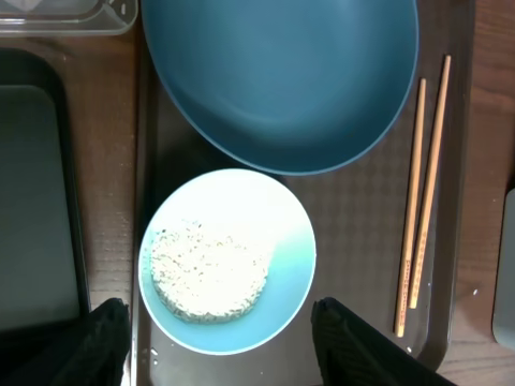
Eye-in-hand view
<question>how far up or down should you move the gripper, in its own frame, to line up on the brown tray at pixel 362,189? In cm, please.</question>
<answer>The up/down move of the end effector in its own frame that lines it up with the brown tray at pixel 362,189 is 5.9cm down.</answer>
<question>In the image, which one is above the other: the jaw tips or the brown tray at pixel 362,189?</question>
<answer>The brown tray at pixel 362,189 appears above the jaw tips in the image.</answer>
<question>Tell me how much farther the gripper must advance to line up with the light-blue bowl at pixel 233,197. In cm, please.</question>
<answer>15.8cm in the pointing direction.</answer>
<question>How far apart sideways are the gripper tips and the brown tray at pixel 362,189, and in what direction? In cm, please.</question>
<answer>Roughly 12.7cm to the right for the brown tray at pixel 362,189.</answer>
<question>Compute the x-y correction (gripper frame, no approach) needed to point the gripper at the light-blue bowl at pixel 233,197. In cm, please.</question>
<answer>To line the gripper up with the light-blue bowl at pixel 233,197 in its own frame, it should move 1.2cm to the right and 4.3cm down.</answer>
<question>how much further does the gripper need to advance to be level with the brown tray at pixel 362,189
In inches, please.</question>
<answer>Roughly 8.1in ahead of the tips.</answer>
